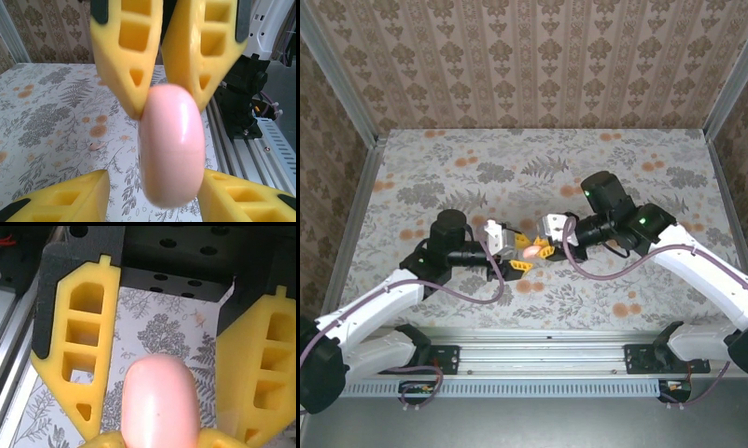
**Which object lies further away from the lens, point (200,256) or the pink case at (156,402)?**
Point (200,256)

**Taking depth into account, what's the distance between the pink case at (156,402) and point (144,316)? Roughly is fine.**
About 0.33 meters

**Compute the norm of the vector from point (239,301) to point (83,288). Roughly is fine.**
About 0.06 meters

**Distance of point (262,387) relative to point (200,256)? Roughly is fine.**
About 0.06 meters

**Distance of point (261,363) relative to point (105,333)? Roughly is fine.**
About 0.06 meters

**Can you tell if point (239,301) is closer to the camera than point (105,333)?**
No

